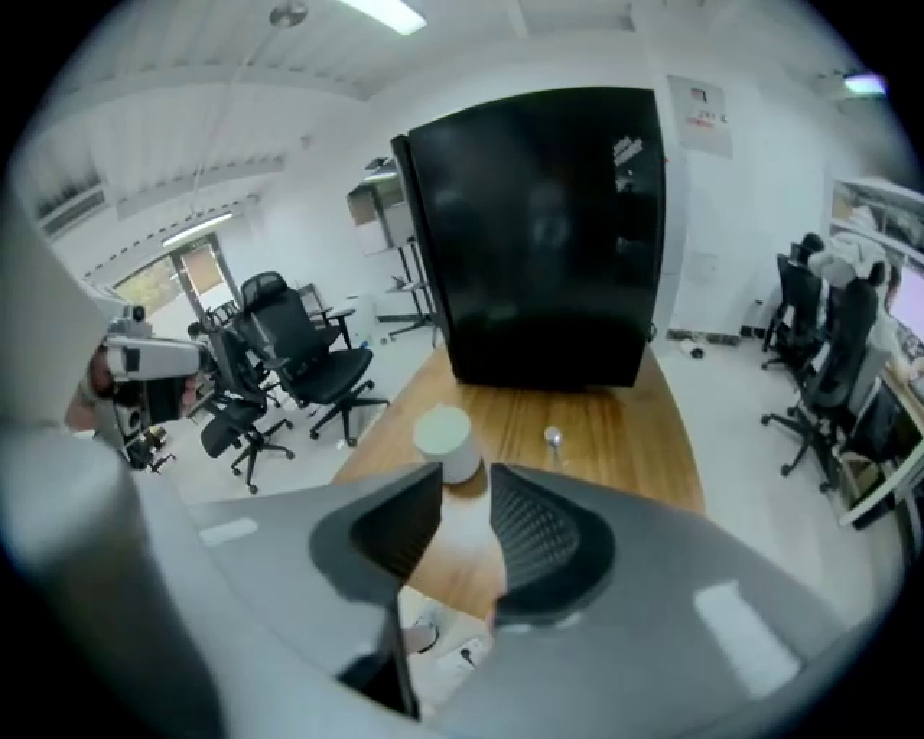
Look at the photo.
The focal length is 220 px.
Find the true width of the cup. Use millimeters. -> 70 mm
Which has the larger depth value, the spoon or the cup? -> the spoon
